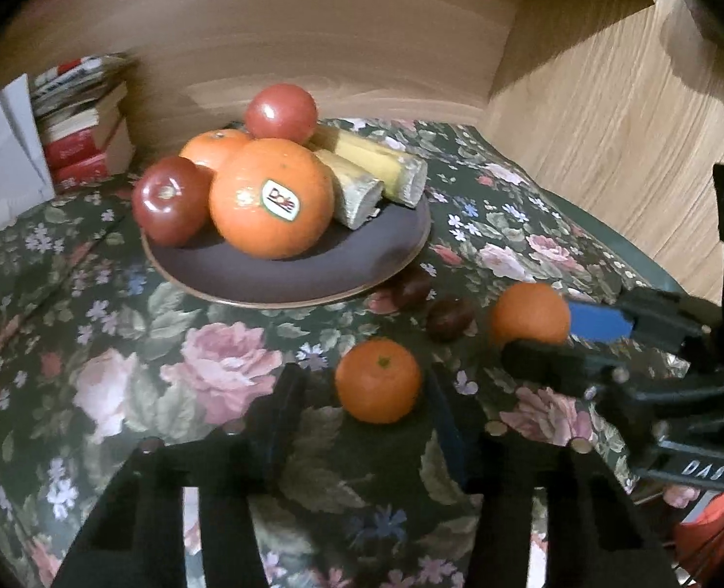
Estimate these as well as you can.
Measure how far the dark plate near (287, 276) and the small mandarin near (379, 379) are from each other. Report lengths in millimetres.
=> 77 mm.
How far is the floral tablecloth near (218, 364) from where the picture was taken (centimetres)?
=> 12 cm.
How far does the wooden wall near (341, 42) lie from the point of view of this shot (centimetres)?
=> 26 cm.
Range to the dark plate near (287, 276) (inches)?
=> 6 in.
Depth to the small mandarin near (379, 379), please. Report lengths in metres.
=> 0.10 m.
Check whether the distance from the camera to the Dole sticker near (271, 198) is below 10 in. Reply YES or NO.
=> YES.
